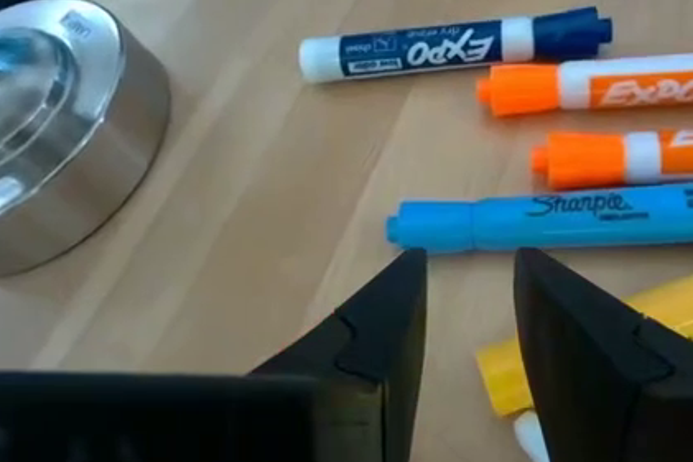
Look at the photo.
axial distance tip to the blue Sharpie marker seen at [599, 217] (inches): 1.9
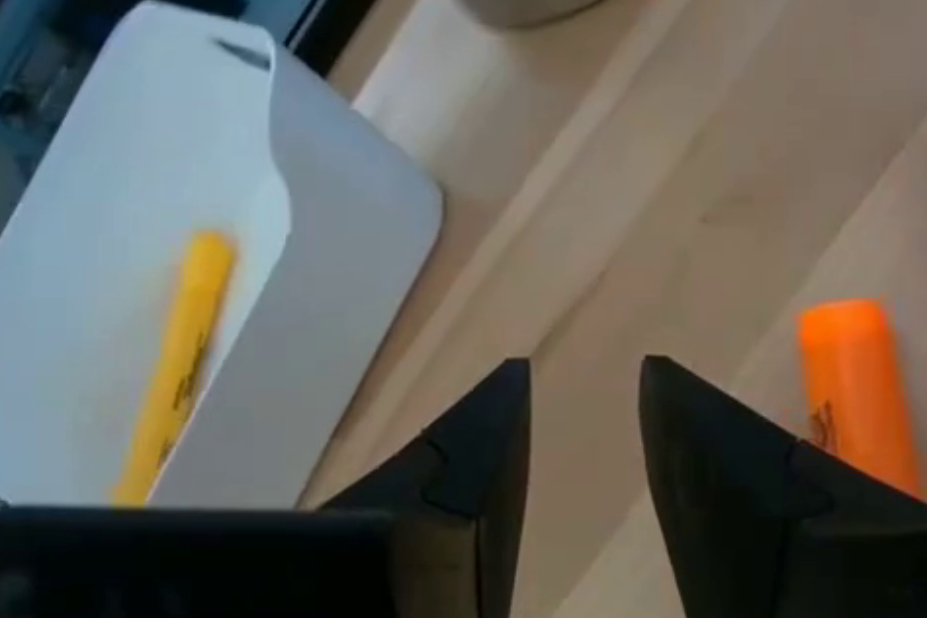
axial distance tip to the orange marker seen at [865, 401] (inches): 0.5
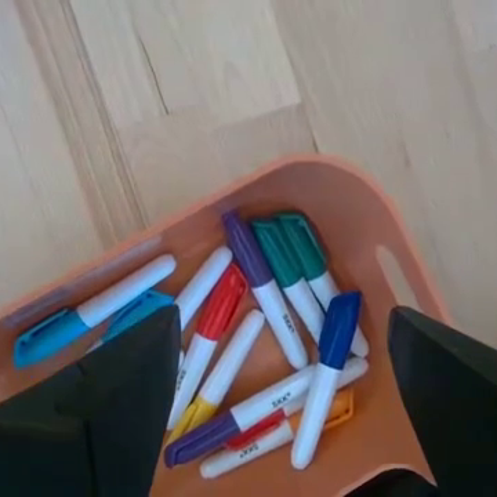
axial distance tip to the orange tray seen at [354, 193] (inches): 2.8
